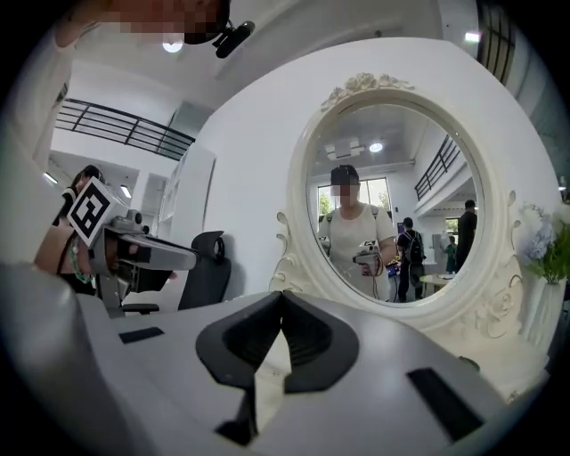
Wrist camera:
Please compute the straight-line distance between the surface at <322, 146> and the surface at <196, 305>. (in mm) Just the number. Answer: 912
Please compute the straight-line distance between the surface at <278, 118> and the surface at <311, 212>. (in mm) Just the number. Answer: 603
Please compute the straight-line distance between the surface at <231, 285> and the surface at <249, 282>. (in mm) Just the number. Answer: 160
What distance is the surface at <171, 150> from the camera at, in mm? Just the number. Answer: 2442
